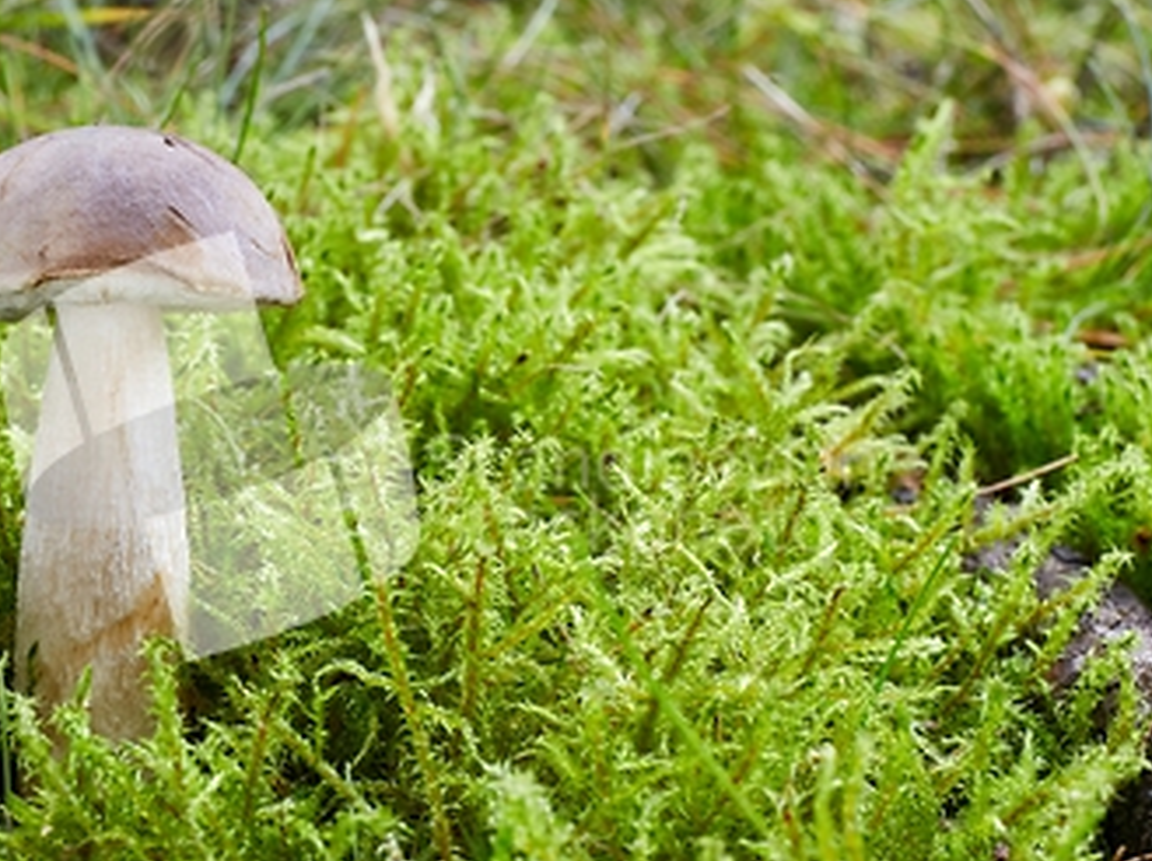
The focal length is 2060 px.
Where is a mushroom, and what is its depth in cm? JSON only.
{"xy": [106, 379], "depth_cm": 34.9}
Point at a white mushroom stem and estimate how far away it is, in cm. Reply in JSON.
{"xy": [103, 516], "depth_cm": 34.8}
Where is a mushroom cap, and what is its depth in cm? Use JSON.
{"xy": [103, 229], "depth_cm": 31.1}
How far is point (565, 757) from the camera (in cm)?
31.4
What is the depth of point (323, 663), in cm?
34.8
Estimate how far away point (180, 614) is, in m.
0.354
